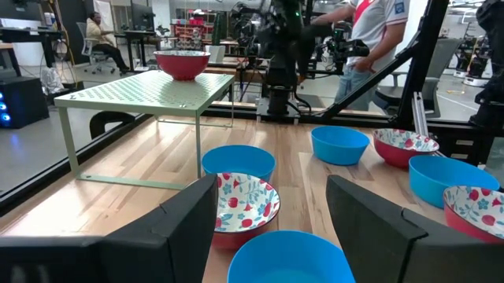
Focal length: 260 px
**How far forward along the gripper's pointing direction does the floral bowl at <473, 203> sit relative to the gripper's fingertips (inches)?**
Approximately 7.8 in.

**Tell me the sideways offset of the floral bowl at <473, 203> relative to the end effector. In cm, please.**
It comes to 28.7 cm right.

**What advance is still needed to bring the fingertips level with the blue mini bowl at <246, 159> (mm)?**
About 321 mm, forward only.

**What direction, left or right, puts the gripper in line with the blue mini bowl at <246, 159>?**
Easy: left.

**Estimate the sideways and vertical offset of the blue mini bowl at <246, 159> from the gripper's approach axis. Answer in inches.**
You'd move 1.0 in left and 5.0 in down.

